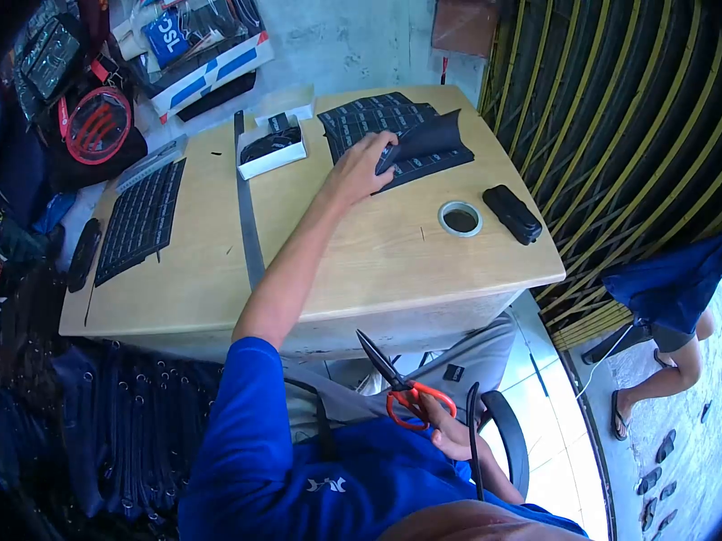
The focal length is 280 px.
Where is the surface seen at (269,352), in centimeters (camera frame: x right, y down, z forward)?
(-10.1, 9.0, 28.5)

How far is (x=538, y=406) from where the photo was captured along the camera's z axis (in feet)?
3.08

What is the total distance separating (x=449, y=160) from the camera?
17.59 inches

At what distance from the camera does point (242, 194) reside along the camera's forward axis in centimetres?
47.5

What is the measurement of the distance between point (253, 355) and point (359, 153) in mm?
294

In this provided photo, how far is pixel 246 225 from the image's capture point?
43.6 centimetres

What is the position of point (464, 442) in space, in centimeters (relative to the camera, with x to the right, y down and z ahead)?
(14.3, 24.2, 31.4)

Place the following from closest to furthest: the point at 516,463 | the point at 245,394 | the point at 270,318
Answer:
1. the point at 245,394
2. the point at 270,318
3. the point at 516,463

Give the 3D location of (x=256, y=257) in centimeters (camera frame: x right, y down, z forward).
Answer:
(-16.1, -2.0, 40.6)

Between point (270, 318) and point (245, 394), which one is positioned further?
point (270, 318)

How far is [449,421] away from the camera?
0.33 meters

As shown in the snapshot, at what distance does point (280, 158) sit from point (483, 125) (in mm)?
422

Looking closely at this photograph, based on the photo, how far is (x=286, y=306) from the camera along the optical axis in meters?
0.33

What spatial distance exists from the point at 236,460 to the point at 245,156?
520mm

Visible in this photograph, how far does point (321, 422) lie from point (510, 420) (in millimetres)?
370

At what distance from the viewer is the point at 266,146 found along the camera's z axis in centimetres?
49.5

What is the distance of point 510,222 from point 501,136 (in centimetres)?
74.7

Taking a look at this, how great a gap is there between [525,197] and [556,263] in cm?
12.2

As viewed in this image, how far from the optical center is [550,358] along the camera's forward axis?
3.075 ft

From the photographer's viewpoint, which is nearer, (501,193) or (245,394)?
(245,394)

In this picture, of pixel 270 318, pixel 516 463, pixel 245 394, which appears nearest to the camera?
pixel 245 394

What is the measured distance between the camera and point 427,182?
0.43 meters
